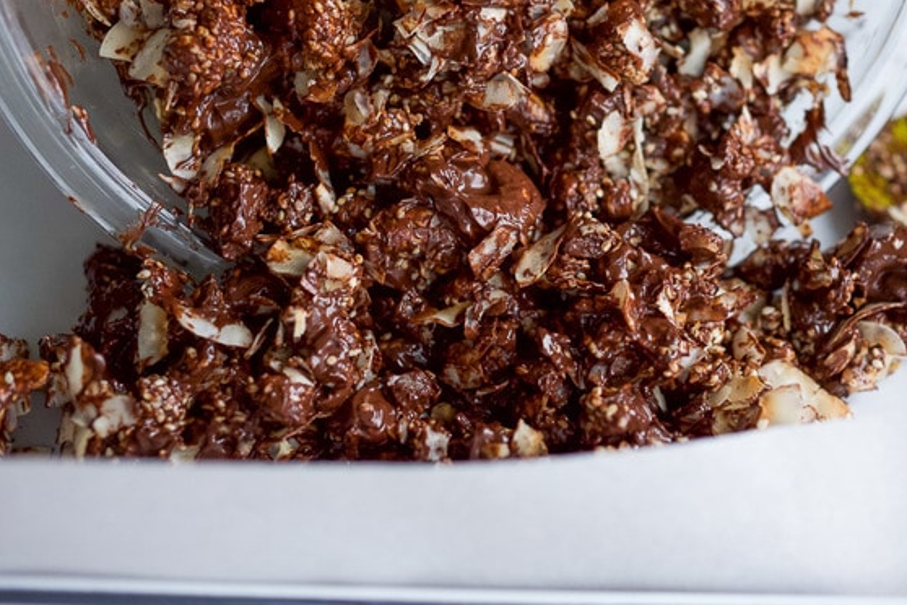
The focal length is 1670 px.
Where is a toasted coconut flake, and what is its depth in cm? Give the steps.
Location: (213, 329)
Opposite edges: (174, 316), (252, 342)
Size in the image = √((252 − 174)² + (342 − 316)²) = 82 px
Real size ≈ 1.8 cm
Depth = focal length × real size ÷ size in the image = 1670 × 1.8 ÷ 82 = 36.7 cm
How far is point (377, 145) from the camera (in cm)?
36.4
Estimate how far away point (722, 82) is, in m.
0.39
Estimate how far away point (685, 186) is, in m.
0.40
